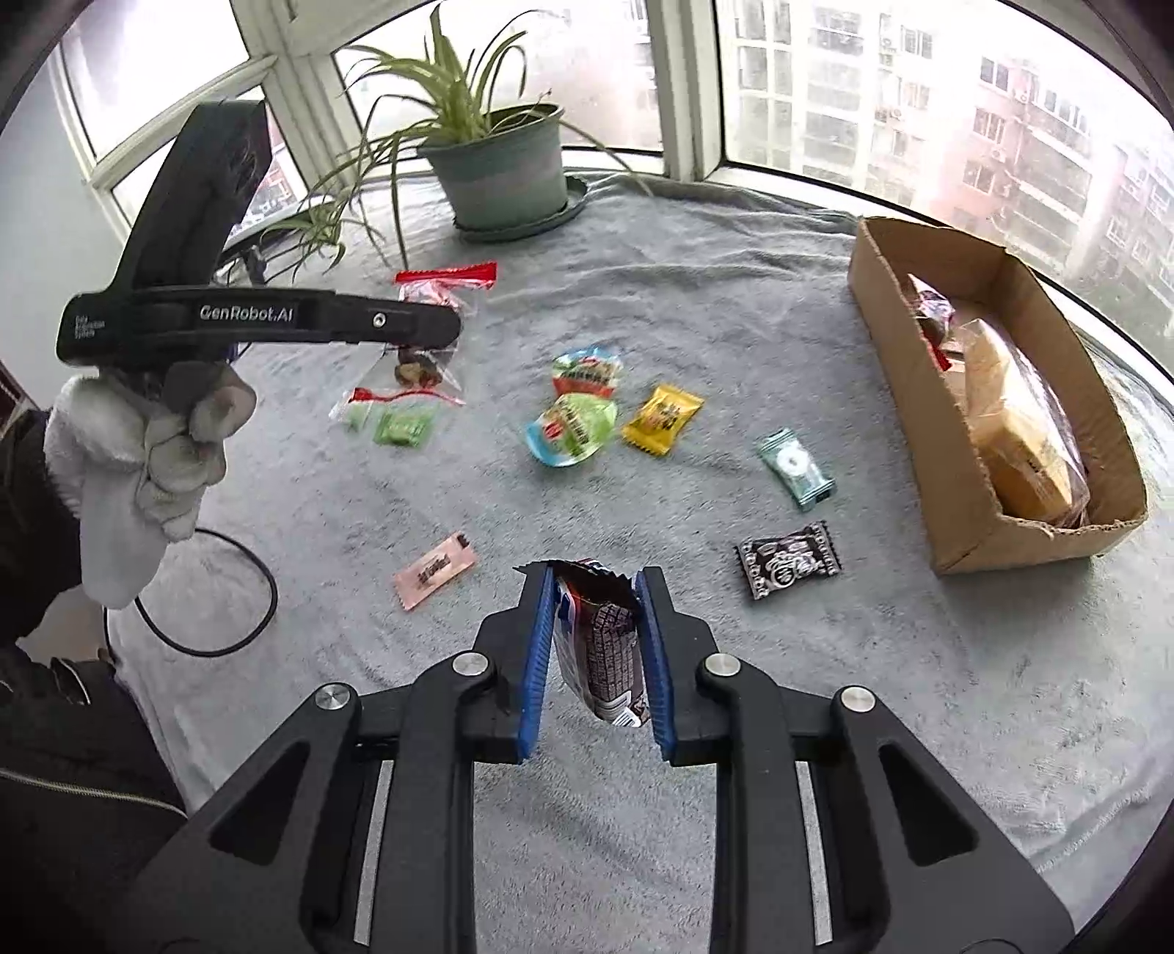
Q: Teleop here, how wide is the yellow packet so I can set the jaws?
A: 2.5 centimetres
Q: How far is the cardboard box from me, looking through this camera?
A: 14.6 centimetres
